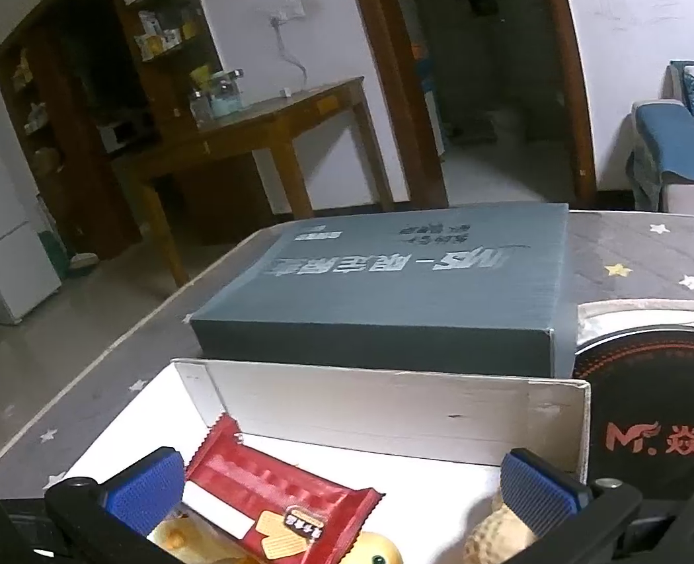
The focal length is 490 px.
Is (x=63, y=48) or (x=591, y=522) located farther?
(x=63, y=48)

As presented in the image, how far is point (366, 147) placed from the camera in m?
2.261

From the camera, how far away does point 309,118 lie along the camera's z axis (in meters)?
1.721

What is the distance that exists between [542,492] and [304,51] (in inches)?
93.63

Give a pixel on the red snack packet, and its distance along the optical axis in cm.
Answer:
[276, 510], 18.7 cm

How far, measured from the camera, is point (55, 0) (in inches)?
100.36

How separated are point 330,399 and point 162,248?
6.277ft

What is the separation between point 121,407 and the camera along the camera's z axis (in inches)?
17.04

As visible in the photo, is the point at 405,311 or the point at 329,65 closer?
the point at 405,311

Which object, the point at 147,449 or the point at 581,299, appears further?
the point at 581,299

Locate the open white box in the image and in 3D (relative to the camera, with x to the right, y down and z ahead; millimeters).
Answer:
(382,404), at (20, 70, 274)

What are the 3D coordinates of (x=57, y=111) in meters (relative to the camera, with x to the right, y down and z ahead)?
(-2.200, -1.368, 3.147)

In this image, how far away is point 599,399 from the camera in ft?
0.948

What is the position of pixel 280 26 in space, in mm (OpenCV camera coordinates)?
(-312, -1241, 2133)

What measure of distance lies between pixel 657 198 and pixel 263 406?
3.987 ft

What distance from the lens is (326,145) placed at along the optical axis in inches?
93.36

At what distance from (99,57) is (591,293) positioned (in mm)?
4164

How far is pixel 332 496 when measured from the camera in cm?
19.3

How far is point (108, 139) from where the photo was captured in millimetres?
3775
